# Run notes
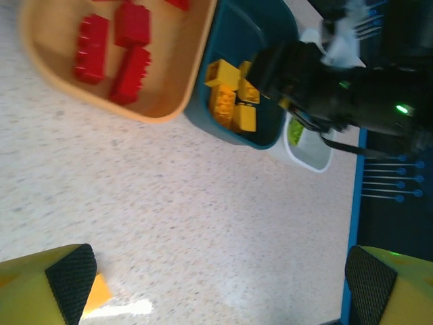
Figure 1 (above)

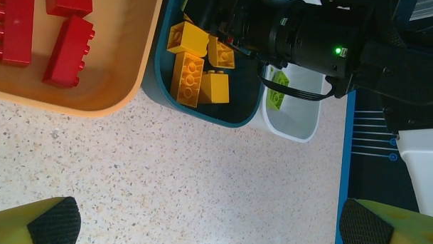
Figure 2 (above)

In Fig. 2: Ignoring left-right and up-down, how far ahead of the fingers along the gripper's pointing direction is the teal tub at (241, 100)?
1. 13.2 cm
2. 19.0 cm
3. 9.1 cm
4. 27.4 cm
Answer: 4
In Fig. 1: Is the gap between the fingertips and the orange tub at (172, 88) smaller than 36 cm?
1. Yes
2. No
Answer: 1
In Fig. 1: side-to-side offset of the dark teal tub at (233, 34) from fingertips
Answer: 1.9 cm to the right
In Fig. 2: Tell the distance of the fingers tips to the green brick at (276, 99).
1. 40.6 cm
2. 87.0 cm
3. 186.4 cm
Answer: 1
